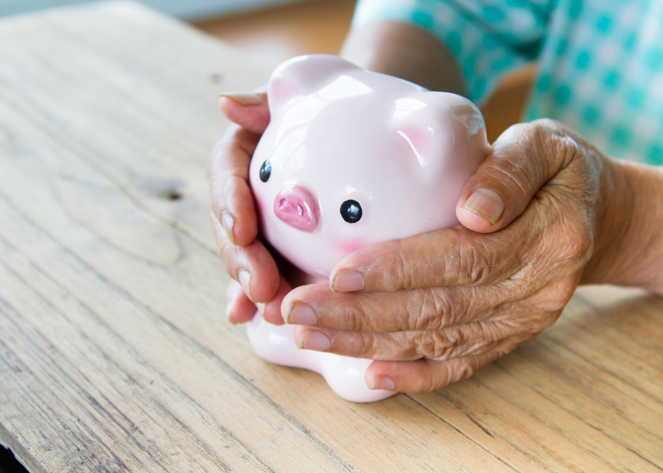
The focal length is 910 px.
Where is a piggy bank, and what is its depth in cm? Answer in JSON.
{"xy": [354, 182], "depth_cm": 38.1}
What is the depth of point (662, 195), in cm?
46.6
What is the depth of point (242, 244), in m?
0.416
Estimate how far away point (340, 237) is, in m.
0.389
